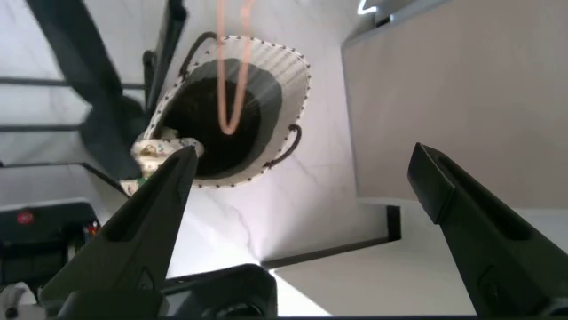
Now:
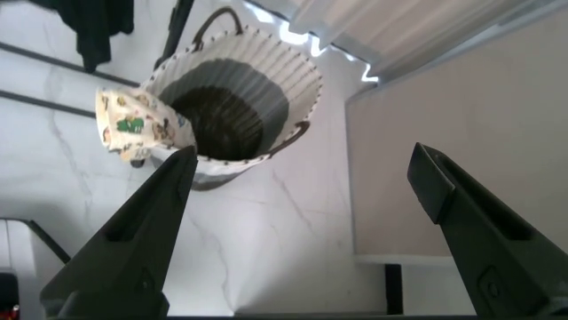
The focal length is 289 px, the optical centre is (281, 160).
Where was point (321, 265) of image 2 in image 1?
[328, 210]
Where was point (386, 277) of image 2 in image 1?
[387, 212]
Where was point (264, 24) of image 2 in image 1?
out of view
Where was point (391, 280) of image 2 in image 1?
[392, 213]
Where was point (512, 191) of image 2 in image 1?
[498, 147]
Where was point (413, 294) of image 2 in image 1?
[409, 224]
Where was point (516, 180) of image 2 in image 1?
[503, 138]
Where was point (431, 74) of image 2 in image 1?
[430, 17]
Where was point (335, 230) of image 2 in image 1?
[338, 178]
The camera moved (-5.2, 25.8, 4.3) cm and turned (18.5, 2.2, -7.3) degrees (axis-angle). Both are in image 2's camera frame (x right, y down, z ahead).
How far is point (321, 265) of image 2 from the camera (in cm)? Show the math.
In image 1: (328, 210)
Lens distortion: small
With the camera's turn undone = (328, 210) rotated by (-18.5, -2.2, 7.3) degrees = (308, 321)
Disparity in y = 321 − 265 = 56 px
Pixels from centre = 321 − 160 = 161 px
Depth = (focal length × move down − pixels from centre × move ahead) / disparity = (289 × 25.8 − 161 × 4.3) / 56 = (7456.2 − 692.3) / 56 = 6763.9 / 56 = 120.8 cm
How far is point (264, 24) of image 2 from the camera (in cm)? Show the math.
In image 1: out of view, so can't triangulate
Estimated depth ≈ 135.5 cm
